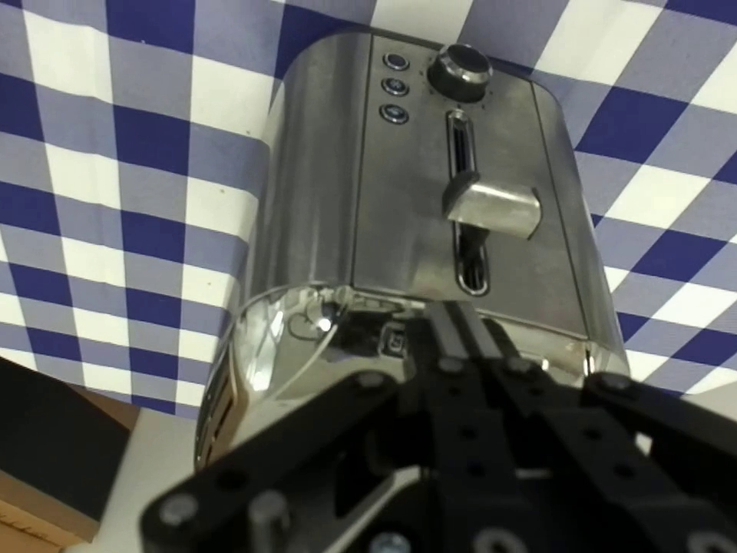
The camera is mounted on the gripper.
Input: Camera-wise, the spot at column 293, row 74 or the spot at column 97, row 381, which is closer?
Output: The spot at column 293, row 74
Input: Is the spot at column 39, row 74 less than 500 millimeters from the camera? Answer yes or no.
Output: Yes
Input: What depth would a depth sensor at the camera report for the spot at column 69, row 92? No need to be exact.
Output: 310 millimeters
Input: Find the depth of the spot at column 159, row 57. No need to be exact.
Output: 294 millimeters
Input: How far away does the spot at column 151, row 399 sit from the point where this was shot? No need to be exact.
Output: 543 millimeters
